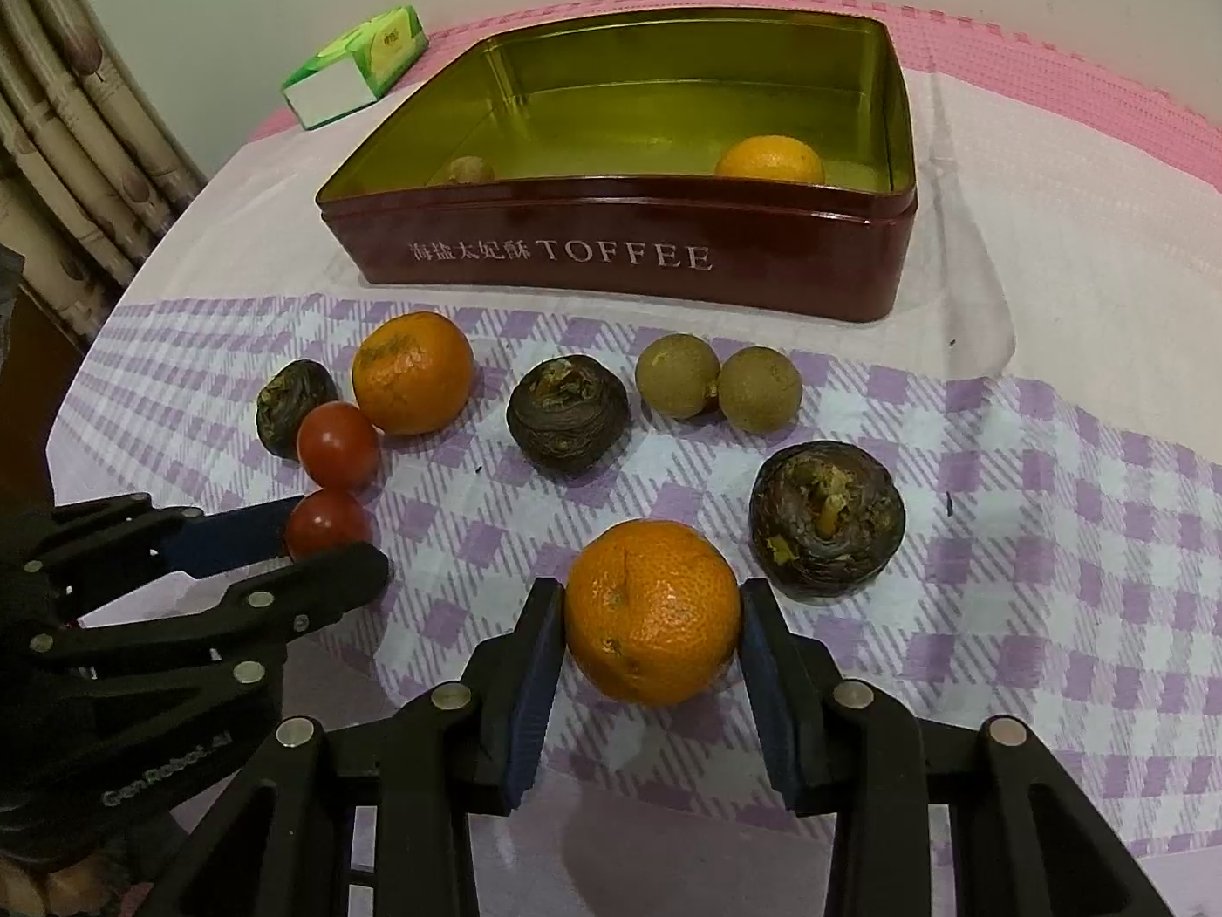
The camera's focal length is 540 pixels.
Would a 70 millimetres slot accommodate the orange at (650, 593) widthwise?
Yes
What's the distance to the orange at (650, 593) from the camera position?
4.0 inches, roughly.
